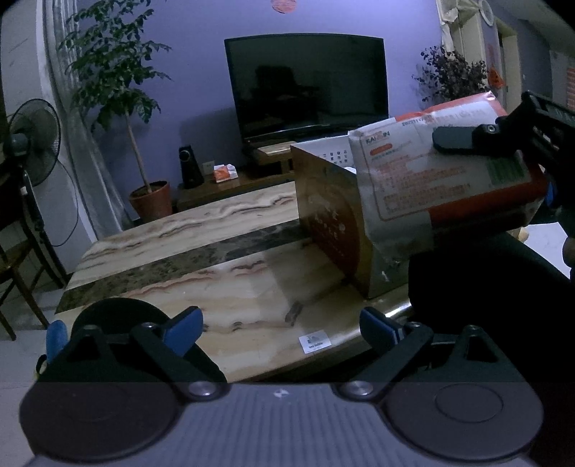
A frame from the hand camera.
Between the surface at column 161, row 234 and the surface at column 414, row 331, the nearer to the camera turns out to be the surface at column 414, row 331.
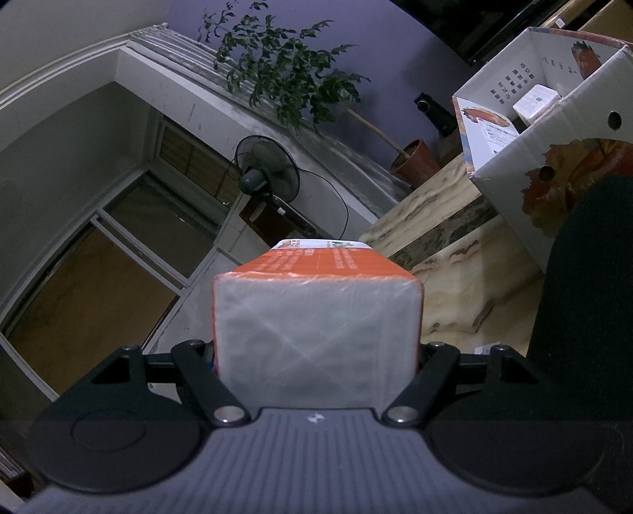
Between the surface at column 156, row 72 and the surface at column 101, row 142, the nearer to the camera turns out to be the surface at column 156, row 72.
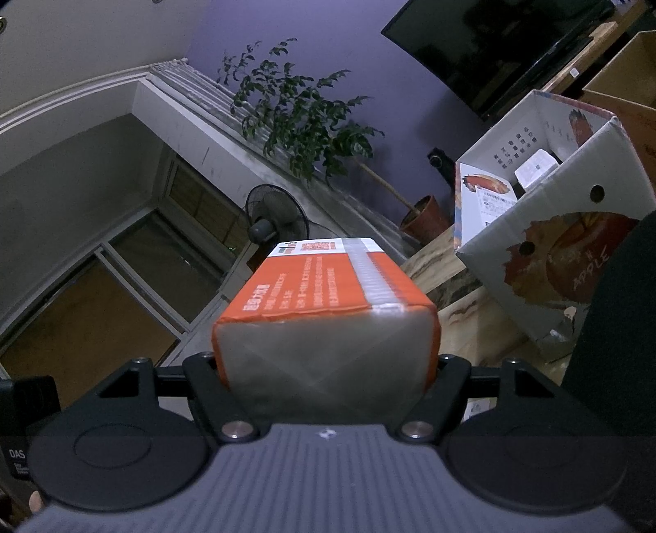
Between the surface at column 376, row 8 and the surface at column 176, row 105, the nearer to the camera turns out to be the surface at column 376, row 8.
